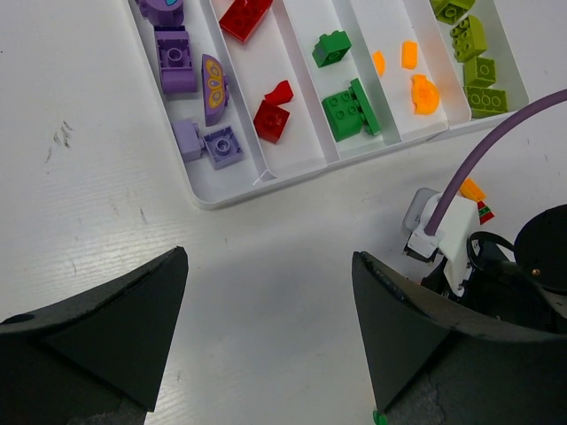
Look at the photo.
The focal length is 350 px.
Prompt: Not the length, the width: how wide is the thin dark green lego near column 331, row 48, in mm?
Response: About 43 mm.

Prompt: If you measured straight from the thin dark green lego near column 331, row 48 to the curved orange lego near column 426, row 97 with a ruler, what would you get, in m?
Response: About 0.14 m.

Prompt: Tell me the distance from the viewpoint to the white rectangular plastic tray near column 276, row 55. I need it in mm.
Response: About 393 mm.

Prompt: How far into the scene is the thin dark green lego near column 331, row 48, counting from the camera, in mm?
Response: About 378 mm.

